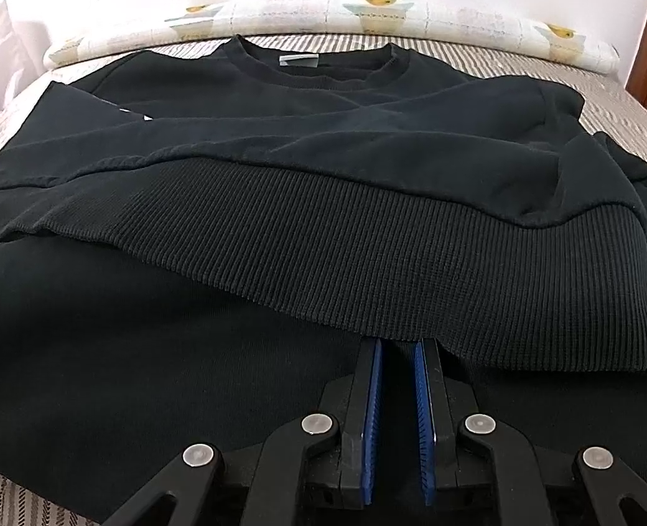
Along the camera's viewing axis, the surface at (473, 121) is 0.195 m out.
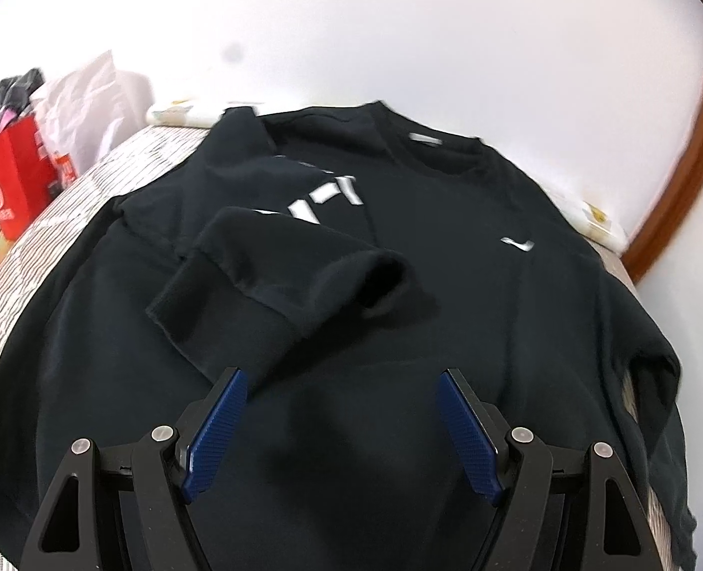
Along the camera's viewing axis, the surface at (191, 229) is 0.220 m out.
